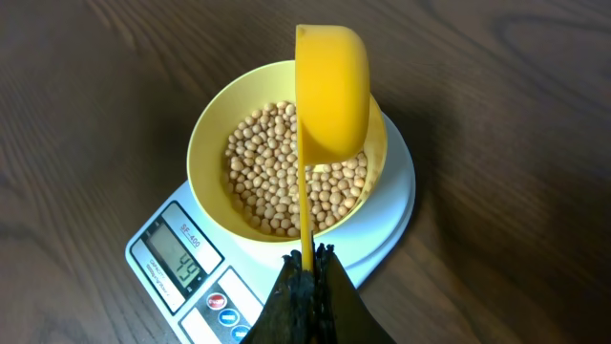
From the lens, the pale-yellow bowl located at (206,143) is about 20 centimetres away.
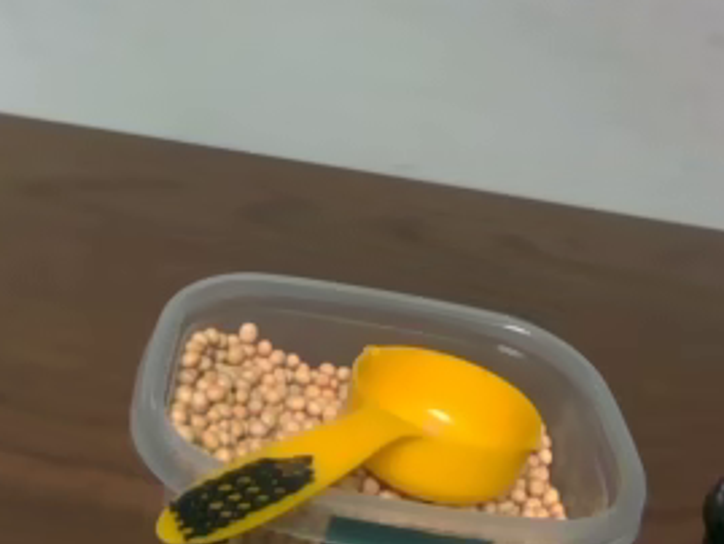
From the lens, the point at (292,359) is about 33 centimetres away.
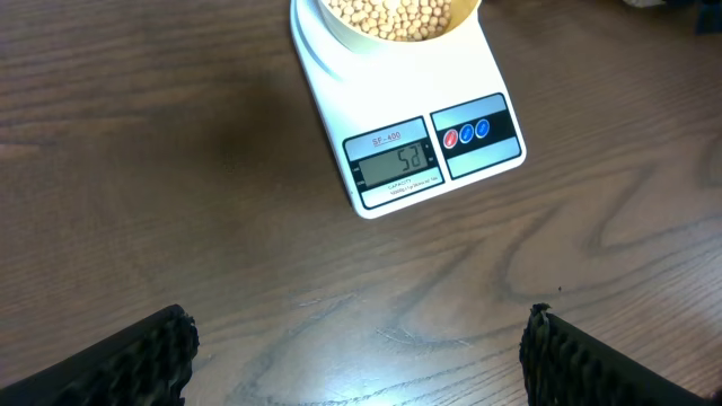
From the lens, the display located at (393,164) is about 28 centimetres away.
